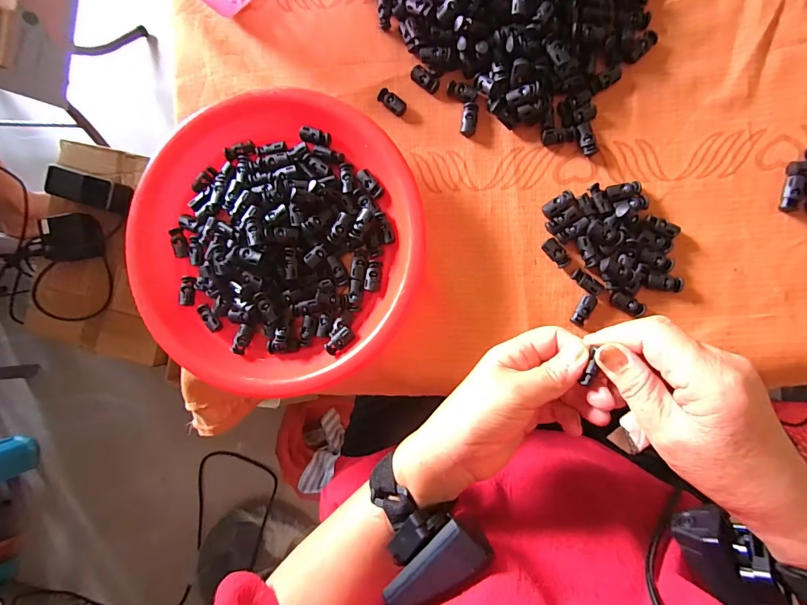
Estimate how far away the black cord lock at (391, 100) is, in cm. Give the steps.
Edge pixels: (379, 91), (405, 113)
Physical size ≈ 3.2 cm
Size in pixels = √((405 - 379)² + (113 - 91)²) = 34 px
Focal length ≈ 400 px
Distance = focal length × physical size / size in pixels = 400 × 3.2 / 34 = 37.6 cm
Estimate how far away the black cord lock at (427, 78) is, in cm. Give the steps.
Edge pixels: (412, 68), (439, 88)
Physical size ≈ 3.0 cm
Size in pixels = √((439 - 412)² + (88 - 68)²) = 34 px
Distance = focal length × physical size / size in pixels = 400 × 3.0 / 34 = 35.3 cm
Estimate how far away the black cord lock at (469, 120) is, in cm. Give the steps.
Edge pixels: (472, 101), (466, 137)
Physical size ≈ 3.2 cm
Size in pixels = √((472 - 466)² + (137 - 101)²) = 36 px
Distance = focal length × physical size / size in pixels = 400 × 3.2 / 36 = 35.6 cm
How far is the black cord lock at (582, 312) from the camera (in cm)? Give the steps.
Edge pixels: (592, 295), (575, 325)
Physical size ≈ 3.0 cm
Size in pixels = √((592 - 575)² + (325 - 295)²) = 34 px
Distance = focal length × physical size / size in pixels = 400 × 3.0 / 34 = 35.3 cm
